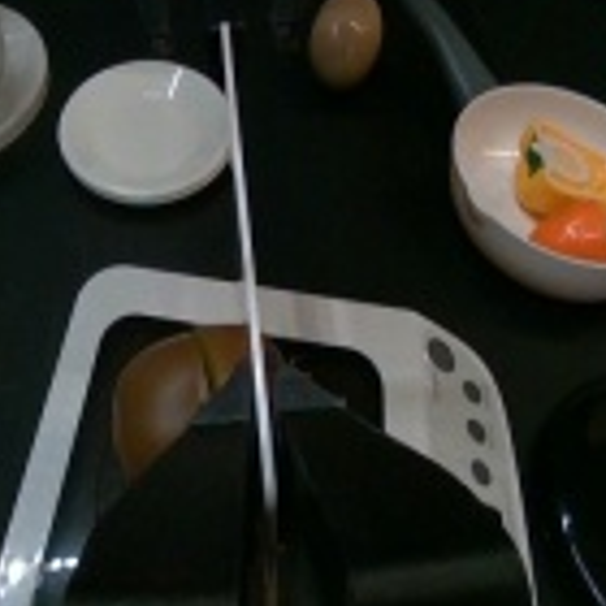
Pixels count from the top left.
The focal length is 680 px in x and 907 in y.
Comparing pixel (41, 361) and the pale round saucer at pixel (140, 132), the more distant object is the pale round saucer at pixel (140, 132).
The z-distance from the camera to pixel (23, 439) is 28 centimetres.
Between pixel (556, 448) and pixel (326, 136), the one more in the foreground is pixel (556, 448).
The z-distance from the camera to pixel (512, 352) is 34 centimetres.
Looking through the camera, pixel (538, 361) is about 34 centimetres away.
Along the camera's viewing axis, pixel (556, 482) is 29 centimetres out.
